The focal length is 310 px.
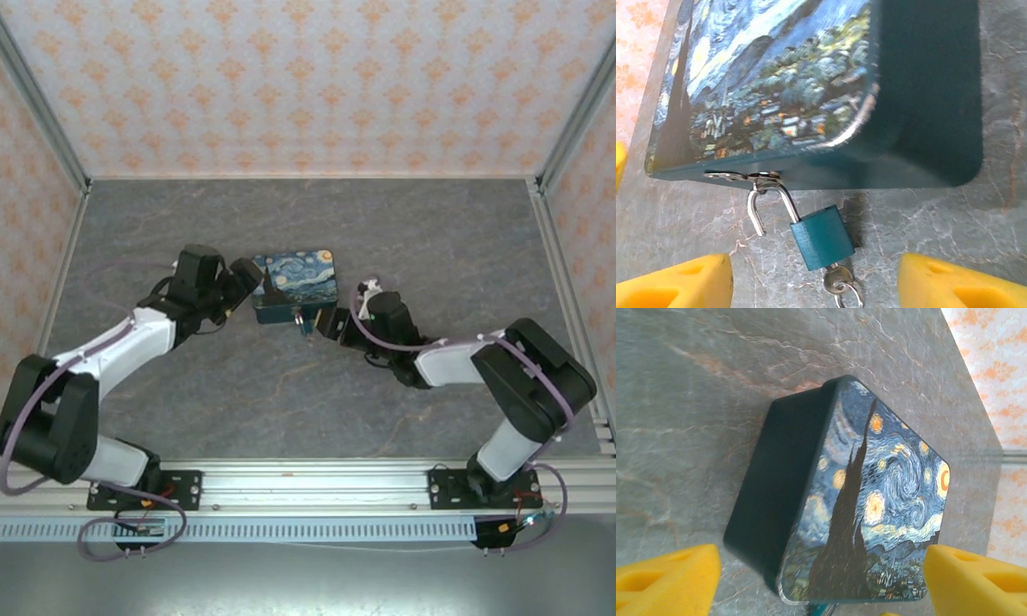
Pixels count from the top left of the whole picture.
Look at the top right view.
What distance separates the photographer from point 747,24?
12.5cm

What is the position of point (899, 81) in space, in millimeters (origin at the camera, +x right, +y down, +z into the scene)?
(19, -18, 79)

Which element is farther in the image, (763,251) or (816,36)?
(763,251)

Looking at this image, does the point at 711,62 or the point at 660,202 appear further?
the point at 660,202

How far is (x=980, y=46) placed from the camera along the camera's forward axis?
13.2 cm

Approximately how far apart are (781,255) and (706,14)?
0.477ft

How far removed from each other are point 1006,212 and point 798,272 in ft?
0.37

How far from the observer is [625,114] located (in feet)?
2.00

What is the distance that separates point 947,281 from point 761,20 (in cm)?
10.5

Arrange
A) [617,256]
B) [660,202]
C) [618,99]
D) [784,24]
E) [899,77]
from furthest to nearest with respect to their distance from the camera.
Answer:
[618,99] > [617,256] > [660,202] > [784,24] > [899,77]

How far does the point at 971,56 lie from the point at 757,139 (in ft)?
0.29

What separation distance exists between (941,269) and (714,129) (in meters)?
0.10

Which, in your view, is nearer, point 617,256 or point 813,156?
point 813,156

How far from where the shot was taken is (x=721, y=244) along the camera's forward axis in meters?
0.25

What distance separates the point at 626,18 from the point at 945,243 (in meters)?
0.73

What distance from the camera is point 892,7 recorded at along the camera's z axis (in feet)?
0.26

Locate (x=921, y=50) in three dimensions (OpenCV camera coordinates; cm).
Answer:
(2.9, -3.0, 8.9)

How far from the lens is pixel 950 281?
0.07 meters

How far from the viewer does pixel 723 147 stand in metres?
0.12

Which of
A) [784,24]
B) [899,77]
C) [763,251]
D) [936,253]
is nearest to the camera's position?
[899,77]

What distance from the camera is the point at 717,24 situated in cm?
15.0

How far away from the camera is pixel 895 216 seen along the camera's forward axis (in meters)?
0.14

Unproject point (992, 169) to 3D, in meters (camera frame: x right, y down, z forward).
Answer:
(0.064, 0.006, 0.118)
